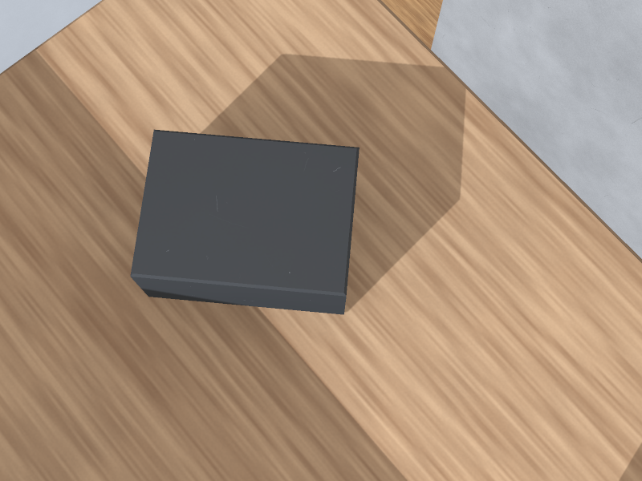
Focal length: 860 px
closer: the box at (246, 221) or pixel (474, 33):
the box at (246, 221)
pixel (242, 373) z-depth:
10.7 in
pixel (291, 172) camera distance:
10.3 in
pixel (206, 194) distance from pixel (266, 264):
1.1 in
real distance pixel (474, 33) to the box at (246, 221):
15.1 in
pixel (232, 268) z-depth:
9.9 in
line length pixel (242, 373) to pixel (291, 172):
2.6 in
